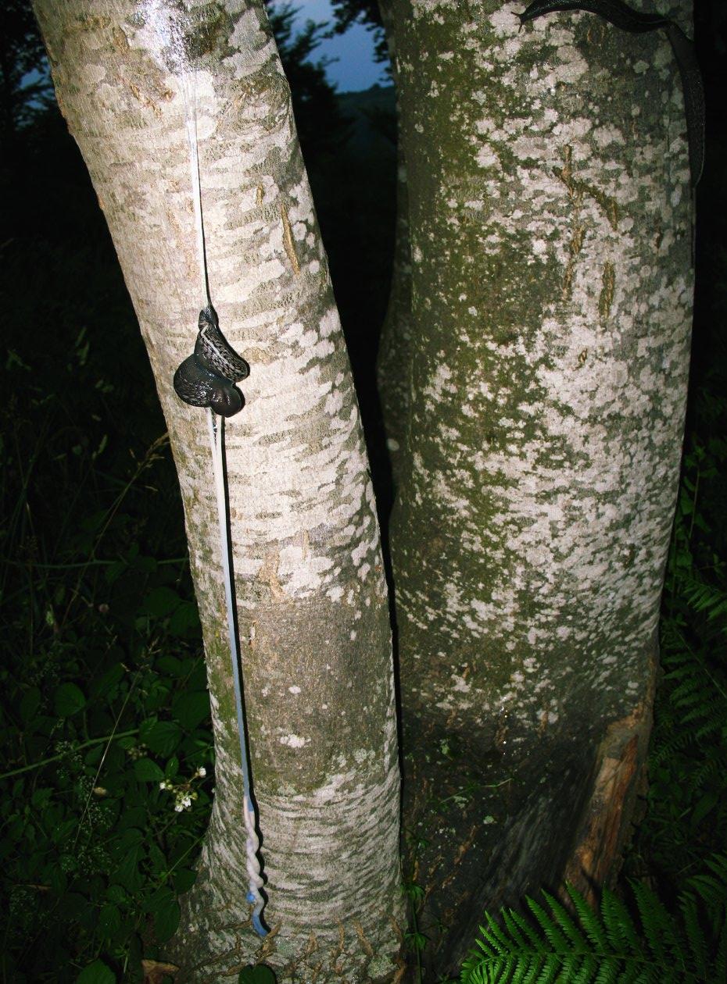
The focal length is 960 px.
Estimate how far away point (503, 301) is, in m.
0.676
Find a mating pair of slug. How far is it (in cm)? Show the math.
Position in the image: (212, 370)
Endpoints: (207, 305), (216, 412)
Size in pixels = sqrt((216 - 207)^2 + (412 - 305)^2) = 107 px
Actual size: about 6.2 cm
Depth = focal length * actual size / size in pixels = 960 * 6.2 / 107 = 55.6 cm
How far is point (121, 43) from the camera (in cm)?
51.0
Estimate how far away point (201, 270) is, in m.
0.547
